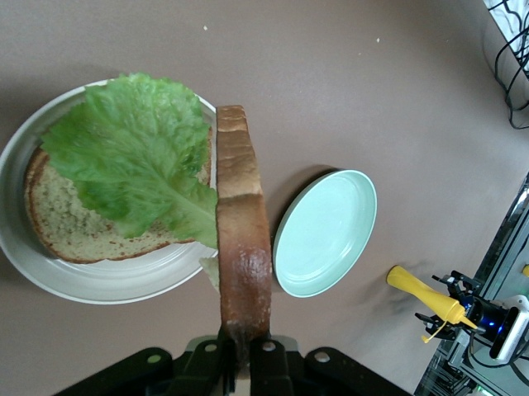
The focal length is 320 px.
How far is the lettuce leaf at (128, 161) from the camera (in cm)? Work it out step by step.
Real span ≈ 9.4 cm
Edges: (128, 76), (128, 237)
Span in the image = 237 - 76 = 161 px
Depth = focal length · real span / span in the image = 320 · 9.4 / 161 = 18.7 cm
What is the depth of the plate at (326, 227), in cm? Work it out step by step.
Real span ≈ 19.7 cm
Edges: (284, 290), (363, 173)
Span in the image = √((363 - 284)² + (290 - 173)²) = 141 px
Depth = focal length · real span / span in the image = 320 · 19.7 / 141 = 44.7 cm
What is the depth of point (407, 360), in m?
1.058
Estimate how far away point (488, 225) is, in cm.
104.8
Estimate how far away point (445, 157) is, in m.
0.650
